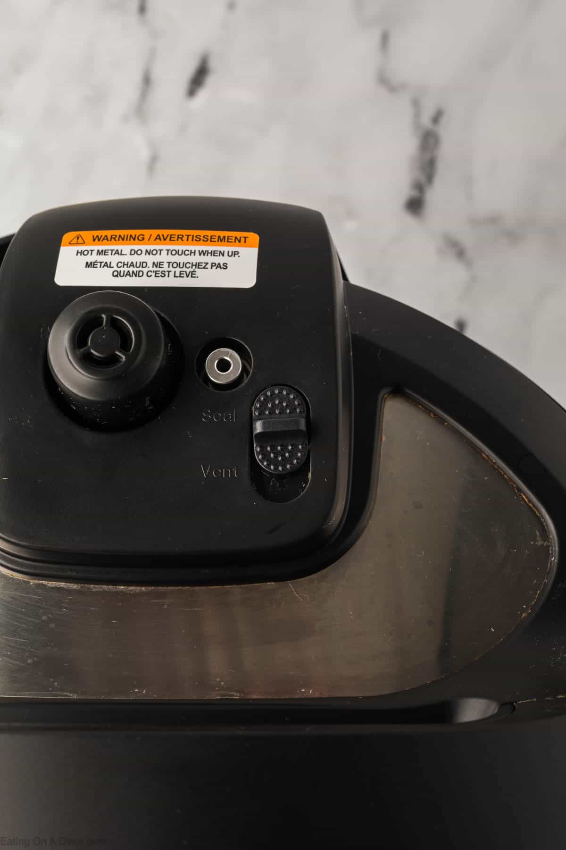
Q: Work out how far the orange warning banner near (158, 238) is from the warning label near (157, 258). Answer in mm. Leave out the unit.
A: 7
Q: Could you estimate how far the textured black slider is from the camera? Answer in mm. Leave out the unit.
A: 335
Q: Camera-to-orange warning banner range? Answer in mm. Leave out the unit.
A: 356
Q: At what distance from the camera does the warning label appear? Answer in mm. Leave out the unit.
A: 352
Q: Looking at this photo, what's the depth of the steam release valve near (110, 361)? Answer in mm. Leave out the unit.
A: 325
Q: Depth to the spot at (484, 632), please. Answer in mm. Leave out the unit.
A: 349
